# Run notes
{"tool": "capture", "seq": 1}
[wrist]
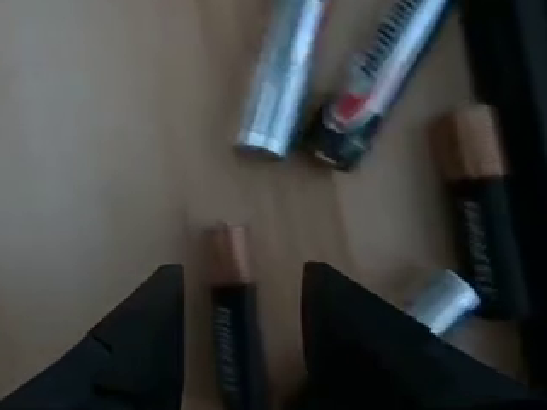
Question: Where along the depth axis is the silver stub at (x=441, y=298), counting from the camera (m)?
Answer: Around 0.133 metres

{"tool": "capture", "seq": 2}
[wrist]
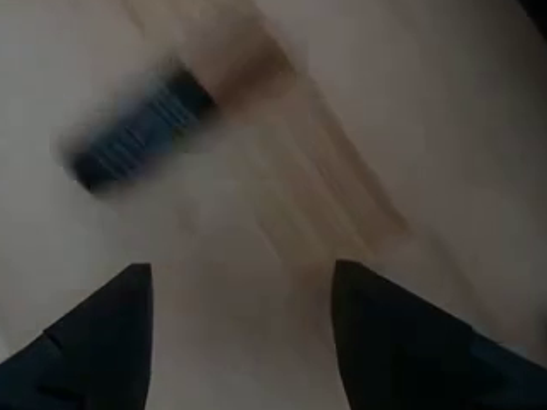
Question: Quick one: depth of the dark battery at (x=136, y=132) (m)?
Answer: Around 0.118 metres

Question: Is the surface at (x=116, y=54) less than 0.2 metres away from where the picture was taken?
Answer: Yes

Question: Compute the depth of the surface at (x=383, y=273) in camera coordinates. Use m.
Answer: Around 0.115 metres

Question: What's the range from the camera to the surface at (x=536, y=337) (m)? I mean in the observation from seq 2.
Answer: Around 0.114 metres

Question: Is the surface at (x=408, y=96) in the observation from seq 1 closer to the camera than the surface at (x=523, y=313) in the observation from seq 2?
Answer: No

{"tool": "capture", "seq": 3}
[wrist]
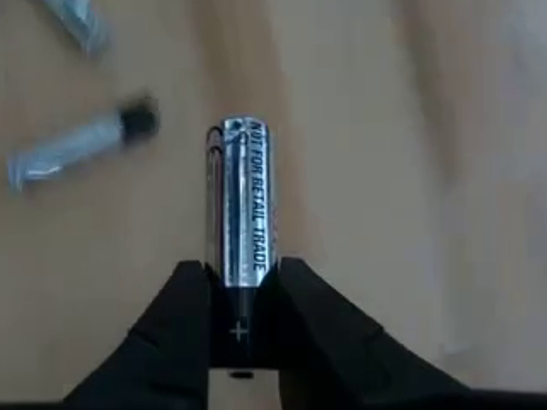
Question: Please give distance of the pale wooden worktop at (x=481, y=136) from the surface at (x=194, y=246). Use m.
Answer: Around 0.102 metres

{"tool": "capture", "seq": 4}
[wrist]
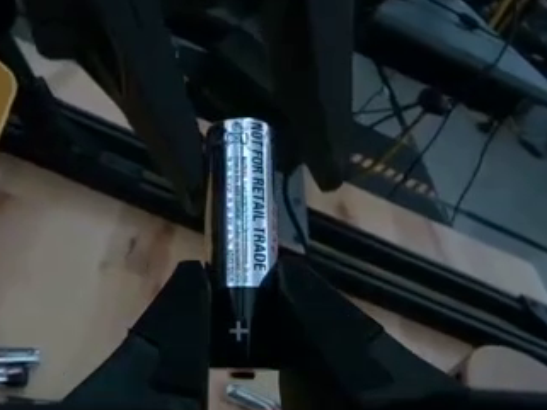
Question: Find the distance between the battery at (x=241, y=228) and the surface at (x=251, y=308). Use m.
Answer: Around 0.015 metres

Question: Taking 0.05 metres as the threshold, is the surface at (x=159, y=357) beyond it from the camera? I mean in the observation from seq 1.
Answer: Yes

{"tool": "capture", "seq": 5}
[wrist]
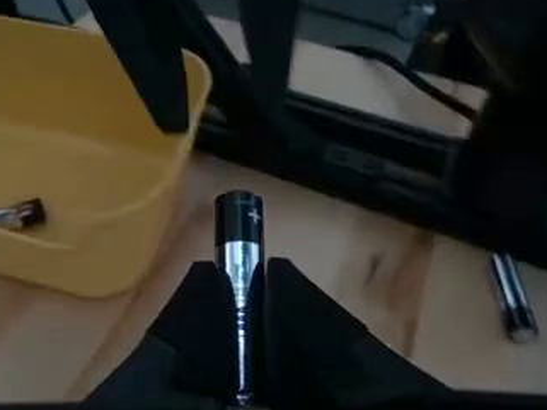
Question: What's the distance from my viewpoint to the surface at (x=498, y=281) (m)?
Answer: Around 0.327 metres

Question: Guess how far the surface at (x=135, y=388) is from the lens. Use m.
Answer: Around 0.060 metres

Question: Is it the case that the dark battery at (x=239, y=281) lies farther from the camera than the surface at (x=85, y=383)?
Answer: No

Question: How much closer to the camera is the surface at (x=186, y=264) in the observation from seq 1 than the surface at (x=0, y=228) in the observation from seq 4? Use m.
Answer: 0.223 metres

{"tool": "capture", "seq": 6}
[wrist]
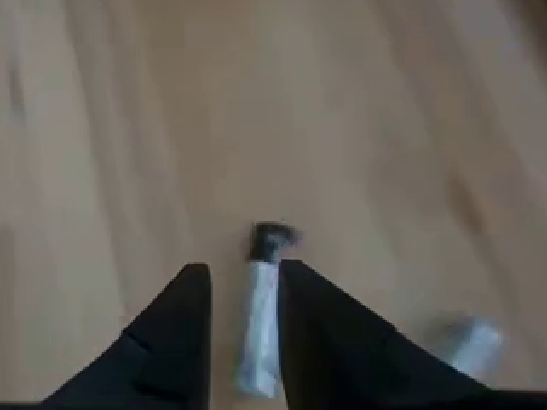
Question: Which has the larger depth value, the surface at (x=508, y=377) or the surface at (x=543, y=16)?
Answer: The surface at (x=543, y=16)

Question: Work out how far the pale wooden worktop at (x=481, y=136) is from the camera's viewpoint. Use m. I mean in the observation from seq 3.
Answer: Around 0.192 metres

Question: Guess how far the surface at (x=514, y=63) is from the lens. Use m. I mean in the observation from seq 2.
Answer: Around 0.110 metres

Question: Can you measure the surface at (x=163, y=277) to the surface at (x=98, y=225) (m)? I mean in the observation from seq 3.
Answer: Around 0.022 metres

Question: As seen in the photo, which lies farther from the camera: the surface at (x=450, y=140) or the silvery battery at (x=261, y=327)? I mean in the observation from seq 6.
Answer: The surface at (x=450, y=140)

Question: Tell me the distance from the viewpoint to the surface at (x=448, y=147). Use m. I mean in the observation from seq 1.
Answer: Around 0.136 metres

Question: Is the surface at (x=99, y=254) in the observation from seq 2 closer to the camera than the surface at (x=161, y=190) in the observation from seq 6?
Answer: Yes

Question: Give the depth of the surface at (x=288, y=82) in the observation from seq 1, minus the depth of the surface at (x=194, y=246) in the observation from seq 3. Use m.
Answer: -0.028 metres

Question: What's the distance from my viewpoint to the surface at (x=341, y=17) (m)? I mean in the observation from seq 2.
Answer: Around 0.112 metres

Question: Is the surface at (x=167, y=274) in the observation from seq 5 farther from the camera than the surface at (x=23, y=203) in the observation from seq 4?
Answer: No

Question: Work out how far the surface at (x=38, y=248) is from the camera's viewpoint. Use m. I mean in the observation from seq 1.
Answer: Around 0.119 metres

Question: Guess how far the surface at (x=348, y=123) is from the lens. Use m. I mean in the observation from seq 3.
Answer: Around 0.177 metres

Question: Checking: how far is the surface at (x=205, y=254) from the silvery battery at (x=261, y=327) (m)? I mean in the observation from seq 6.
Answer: Around 0.030 metres

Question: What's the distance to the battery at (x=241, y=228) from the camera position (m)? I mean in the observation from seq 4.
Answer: Around 0.106 metres

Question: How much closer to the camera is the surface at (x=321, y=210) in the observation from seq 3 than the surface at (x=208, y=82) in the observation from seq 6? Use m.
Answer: 0.029 metres

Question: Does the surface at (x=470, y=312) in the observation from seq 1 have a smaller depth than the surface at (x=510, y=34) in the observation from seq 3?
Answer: Yes

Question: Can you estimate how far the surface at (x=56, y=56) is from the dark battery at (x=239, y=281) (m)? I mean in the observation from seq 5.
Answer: Around 0.282 metres

